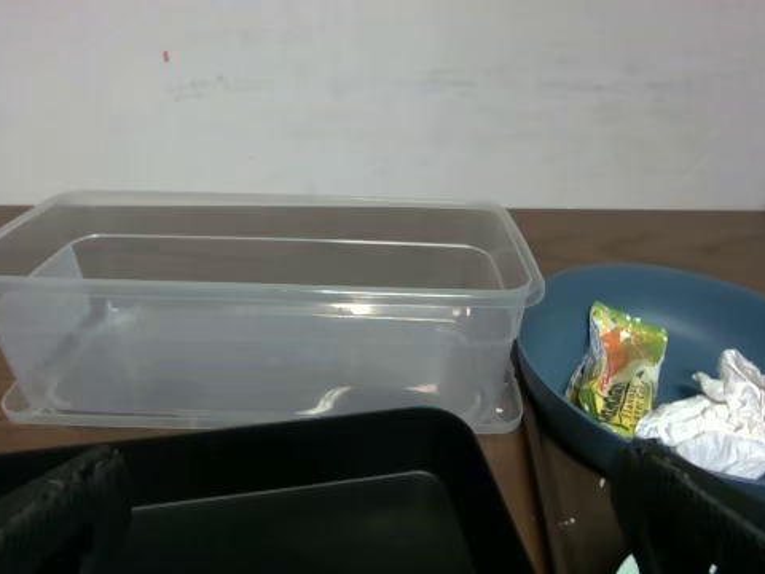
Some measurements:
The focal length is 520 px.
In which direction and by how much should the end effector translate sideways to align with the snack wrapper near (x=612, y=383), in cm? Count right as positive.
+15.5
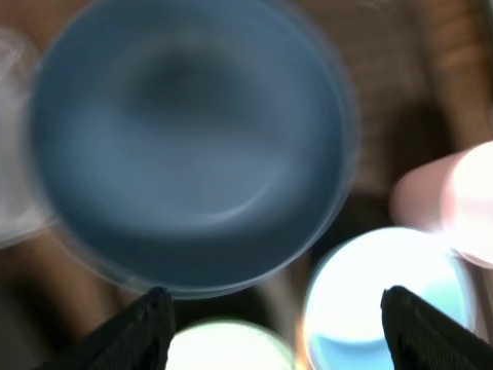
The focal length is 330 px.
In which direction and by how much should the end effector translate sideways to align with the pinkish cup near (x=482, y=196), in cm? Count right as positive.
+14.3
